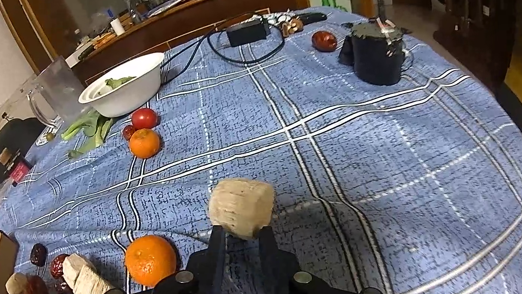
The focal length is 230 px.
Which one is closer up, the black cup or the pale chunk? The pale chunk is nearer the lens.
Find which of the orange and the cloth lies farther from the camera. That's the cloth.
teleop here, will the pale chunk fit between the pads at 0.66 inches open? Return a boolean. False
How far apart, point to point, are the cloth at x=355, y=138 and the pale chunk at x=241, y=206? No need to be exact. 4 inches
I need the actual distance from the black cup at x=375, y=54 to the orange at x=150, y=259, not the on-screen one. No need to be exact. Just about 10 inches.
